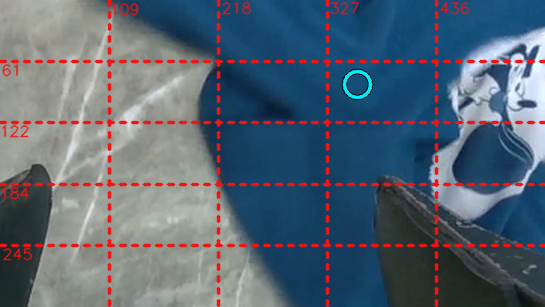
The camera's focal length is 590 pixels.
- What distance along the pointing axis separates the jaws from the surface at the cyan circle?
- approximately 17.3 cm
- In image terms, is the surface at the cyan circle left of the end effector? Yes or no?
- no
